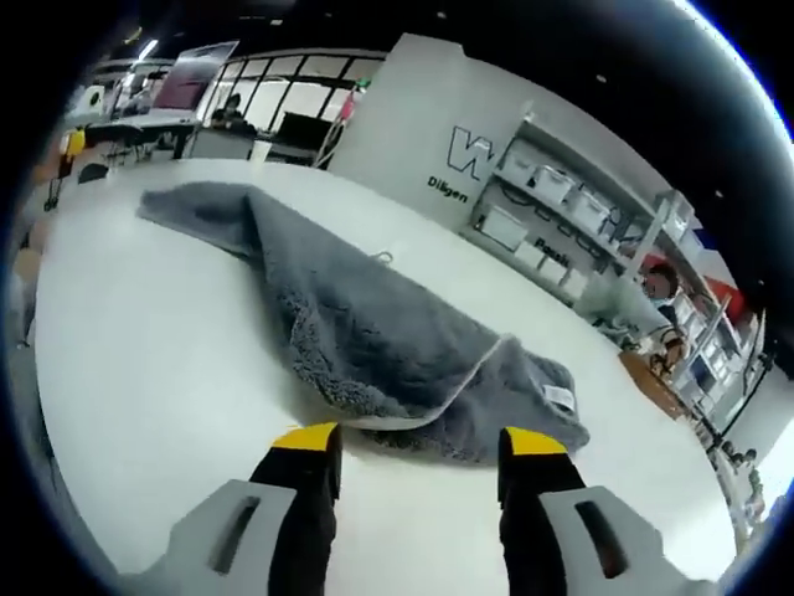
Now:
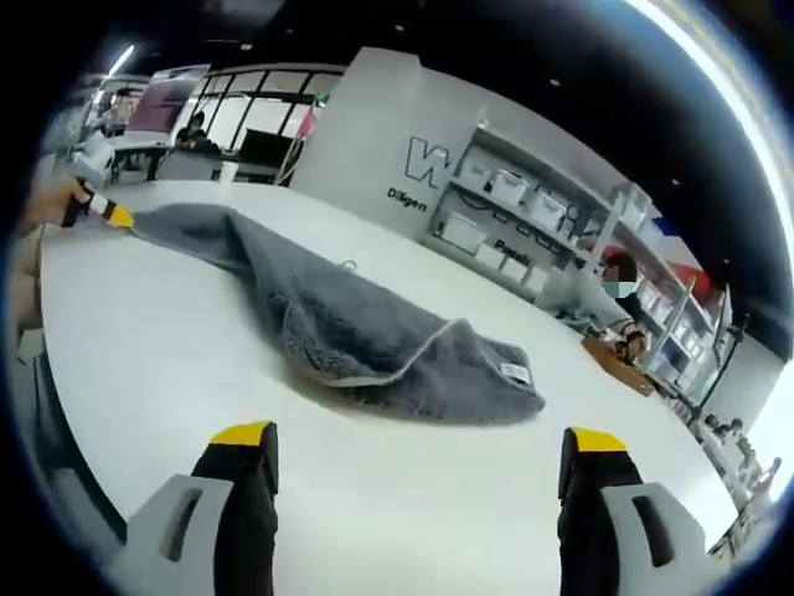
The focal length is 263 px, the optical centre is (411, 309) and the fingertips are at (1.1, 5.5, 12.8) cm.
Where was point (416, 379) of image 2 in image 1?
[456, 415]
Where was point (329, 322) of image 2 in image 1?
[353, 332]
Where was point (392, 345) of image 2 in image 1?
[426, 362]
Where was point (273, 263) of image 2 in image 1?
[290, 253]
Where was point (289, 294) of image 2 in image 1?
[303, 296]
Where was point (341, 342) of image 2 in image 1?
[366, 359]
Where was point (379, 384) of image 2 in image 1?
[411, 428]
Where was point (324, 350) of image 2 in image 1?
[341, 380]
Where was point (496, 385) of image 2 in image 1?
[541, 415]
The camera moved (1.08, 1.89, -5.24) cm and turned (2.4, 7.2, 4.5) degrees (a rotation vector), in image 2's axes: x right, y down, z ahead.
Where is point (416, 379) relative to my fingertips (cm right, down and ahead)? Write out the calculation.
Match in image 1: (456, 415)
Lens distortion: too large to triangulate
Depth ≈ 22.5 cm
Right of the camera = (x − centre x) × depth ÷ focal length = (416 − 411) × 22.5 ÷ 263 = 0.4 cm
Down from the camera = (y − centre y) × depth ÷ focal length = (379 − 309) × 22.5 ÷ 263 = 6.0 cm
Offset = (right, down, depth) − fingertips = (0.4, 6.0, 22.5) − (1.1, 5.5, 12.8) = (-0.7, 0.5, 9.7) cm
Between the fingers? no
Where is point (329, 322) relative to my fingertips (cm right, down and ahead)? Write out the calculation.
Match in image 1: (353, 332)
Lens distortion: small
Without the rotation = (353, 332) rotated by (-2.4, -7.2, -4.5) degrees = (319, 350)
Parallax in y = 350 − 322 = 28 px
Pixels from centre = 350 − 309 = 41 px
Depth = (focal length × move down − pixels from centre × move ahead) ÷ parallax = (263 × 1.89 − 41 × (-5.24)) ÷ 28 = (497.07 − (-214.84)) ÷ 28 = 711.91 ÷ 28 = 25.4 cm
Right of the camera ≈ -8.1 cm
Down from the camera ≈ 1.3 cm
Offset = (right, down, depth) − fingertips = (-8.1, 1.3, 25.4) − (1.1, 5.5, 12.8) = (-9.2, -4.2, 12.6) cm
Between the fingers? no
